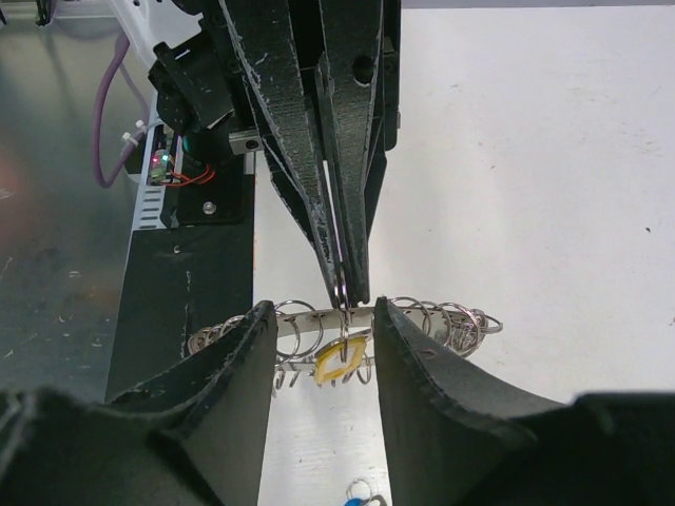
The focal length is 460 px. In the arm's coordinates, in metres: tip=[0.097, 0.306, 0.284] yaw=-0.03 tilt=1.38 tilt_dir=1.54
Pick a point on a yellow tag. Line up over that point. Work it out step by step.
Yellow tag: at (354, 348)
Going straight down, the gripper lands at: (324, 345)
Offset right in the picture ≈ 0.012 m
Offset up in the picture ≈ -0.002 m
Picture right, in the arm's axes = (cos(yaw), sin(yaw)) = (cos(-0.03), sin(-0.03)) = (1.000, -0.030)
Picture up, in the arm's axes = (-sin(yaw), cos(yaw)) = (0.030, 1.000)
Move = offset right * picture right + offset up * picture up = 0.012 * (1.000, -0.030) + (-0.002) * (0.030, 1.000) = (0.012, -0.002) m
New position = tip + move = (0.097, 0.306) + (0.012, -0.002) = (0.109, 0.304) m
Length of the move = sqrt(0.012^2 + (-0.002)^2) = 0.012 m
Lined up before moving (within 0.02 m)? 0.012 < 0.02, so yes
